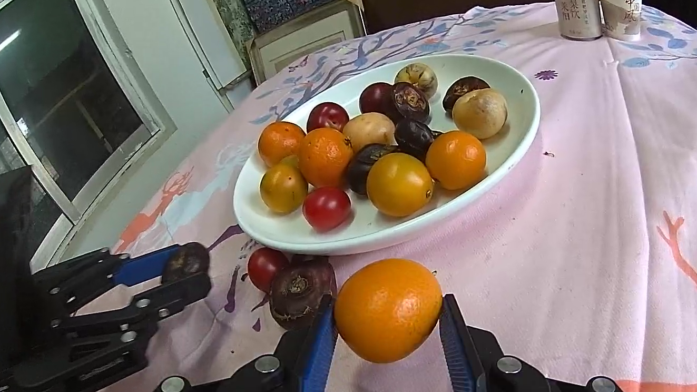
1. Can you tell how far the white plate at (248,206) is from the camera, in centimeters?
About 24.3 cm
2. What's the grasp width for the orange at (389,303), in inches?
About 1.6 in
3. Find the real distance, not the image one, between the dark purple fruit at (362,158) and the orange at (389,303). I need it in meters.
About 0.137 m
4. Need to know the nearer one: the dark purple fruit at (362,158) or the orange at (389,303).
The orange
